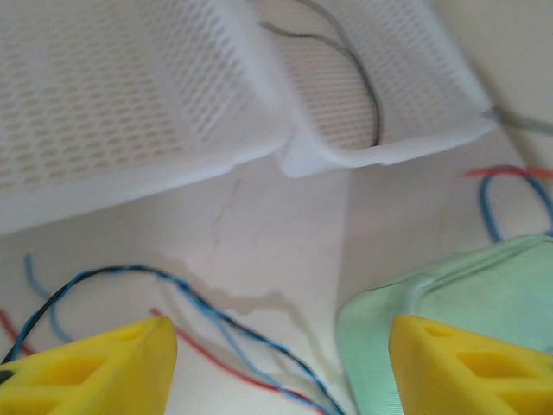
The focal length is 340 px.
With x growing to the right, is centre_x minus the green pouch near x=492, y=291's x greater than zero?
No.
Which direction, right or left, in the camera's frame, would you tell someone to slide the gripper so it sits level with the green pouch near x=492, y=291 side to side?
Right.
